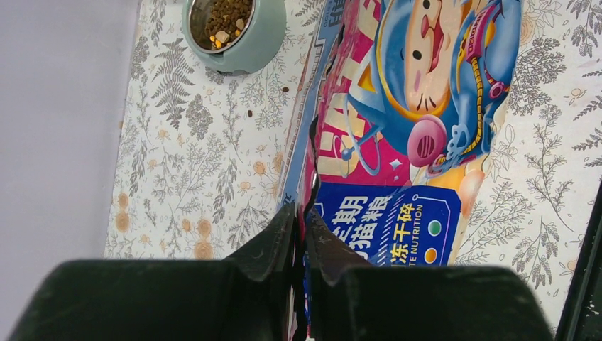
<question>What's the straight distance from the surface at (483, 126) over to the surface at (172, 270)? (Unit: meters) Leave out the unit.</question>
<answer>0.241</answer>
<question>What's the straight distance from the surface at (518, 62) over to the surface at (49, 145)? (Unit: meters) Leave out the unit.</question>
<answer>0.675</answer>
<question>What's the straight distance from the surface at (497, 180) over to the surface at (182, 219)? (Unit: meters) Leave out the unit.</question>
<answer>0.463</answer>
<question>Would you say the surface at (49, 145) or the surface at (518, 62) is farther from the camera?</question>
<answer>surface at (49, 145)</answer>
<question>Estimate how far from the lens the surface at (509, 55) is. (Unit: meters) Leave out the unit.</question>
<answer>0.211</answer>
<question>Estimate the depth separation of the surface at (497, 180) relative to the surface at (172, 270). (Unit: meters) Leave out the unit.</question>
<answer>0.298</answer>
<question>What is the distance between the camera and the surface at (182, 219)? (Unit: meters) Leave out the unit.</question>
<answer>0.518</answer>
